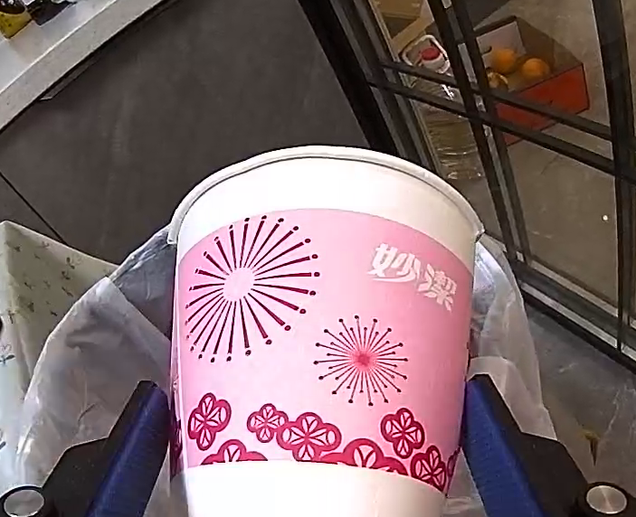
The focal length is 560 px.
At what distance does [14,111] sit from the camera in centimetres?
63.5

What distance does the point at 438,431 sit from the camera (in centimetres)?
10.5

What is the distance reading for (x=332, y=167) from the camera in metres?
0.120

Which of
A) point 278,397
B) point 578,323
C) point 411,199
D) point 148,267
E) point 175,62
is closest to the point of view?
point 278,397

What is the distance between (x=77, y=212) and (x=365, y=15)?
1.785ft

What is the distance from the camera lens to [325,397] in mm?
97

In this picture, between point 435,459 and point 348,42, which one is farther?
point 348,42

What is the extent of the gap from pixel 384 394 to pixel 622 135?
1.956 feet

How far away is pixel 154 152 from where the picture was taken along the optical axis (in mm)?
786

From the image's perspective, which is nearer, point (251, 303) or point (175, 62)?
point (251, 303)

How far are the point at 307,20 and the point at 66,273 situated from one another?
54.2 centimetres

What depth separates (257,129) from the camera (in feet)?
2.843

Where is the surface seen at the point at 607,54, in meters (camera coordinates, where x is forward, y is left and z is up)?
(0.499, -0.300, 0.210)

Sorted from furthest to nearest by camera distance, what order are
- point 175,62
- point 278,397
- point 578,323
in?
point 578,323 > point 175,62 > point 278,397

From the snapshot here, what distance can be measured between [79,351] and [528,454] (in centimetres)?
26.9

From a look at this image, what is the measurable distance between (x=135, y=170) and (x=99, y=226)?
0.327ft

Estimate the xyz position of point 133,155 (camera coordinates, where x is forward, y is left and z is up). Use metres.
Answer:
(0.771, 0.266, 0.148)

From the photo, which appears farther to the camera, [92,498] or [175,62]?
[175,62]

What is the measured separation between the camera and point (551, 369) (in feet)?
3.101

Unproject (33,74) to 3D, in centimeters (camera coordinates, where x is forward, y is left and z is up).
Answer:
(62.9, 36.7, 23.6)

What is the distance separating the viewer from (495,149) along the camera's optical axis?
799 millimetres

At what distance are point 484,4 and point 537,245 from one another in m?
0.448

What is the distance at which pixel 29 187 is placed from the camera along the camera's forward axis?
0.702 m
